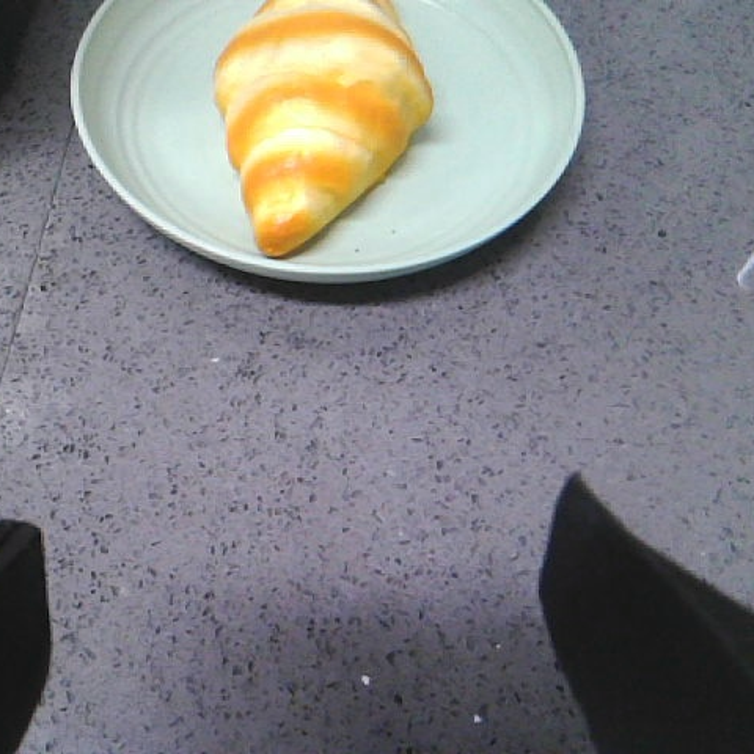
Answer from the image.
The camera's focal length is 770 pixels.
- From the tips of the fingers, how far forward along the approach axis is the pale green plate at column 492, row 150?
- 0.220 m
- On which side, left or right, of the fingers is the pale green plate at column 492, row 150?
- right
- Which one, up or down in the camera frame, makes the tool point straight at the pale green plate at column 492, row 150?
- up
